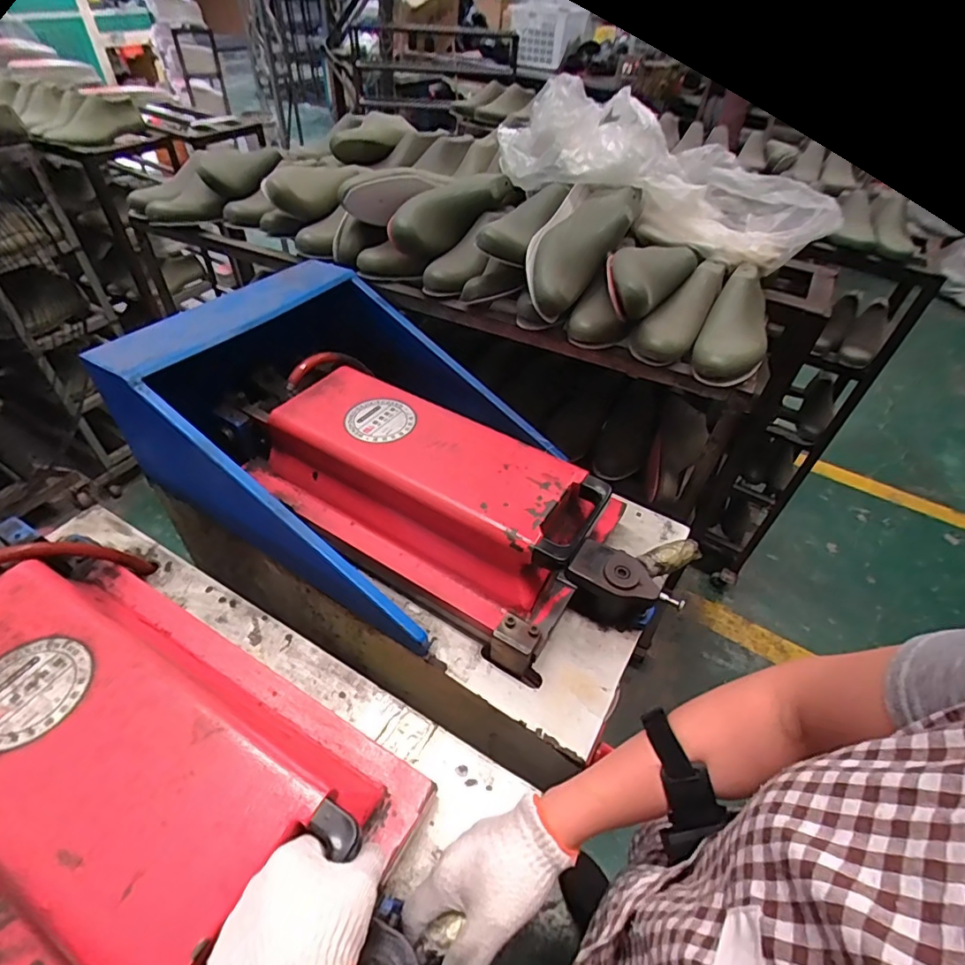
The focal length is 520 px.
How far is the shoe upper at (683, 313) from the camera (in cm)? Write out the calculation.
Edges: (635, 357), (726, 266)
Physical span ≈ 19.4 cm
Apparent span = √((726 - 635)² + (357 - 266)²) = 129 px
Depth = focal length · physical span / apparent span = 520 · 19.4 / 129 = 78.2 cm
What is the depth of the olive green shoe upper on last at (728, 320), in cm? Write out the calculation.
Edges: (757, 268), (702, 383)
Physical span ≈ 18.7 cm
Apparent span = √((757 - 702)² + (383 - 268)²) = 127 px
Depth = focal length · physical span / apparent span = 520 · 18.7 / 127 = 76.6 cm
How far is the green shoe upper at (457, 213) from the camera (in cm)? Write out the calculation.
Edges: (396, 248), (500, 173)
Physical span ≈ 22.0 cm
Apparent span = √((500 - 396)² + (248 - 173)²) = 128 px
Depth = focal length · physical span / apparent span = 520 · 22.0 / 128 = 89.4 cm
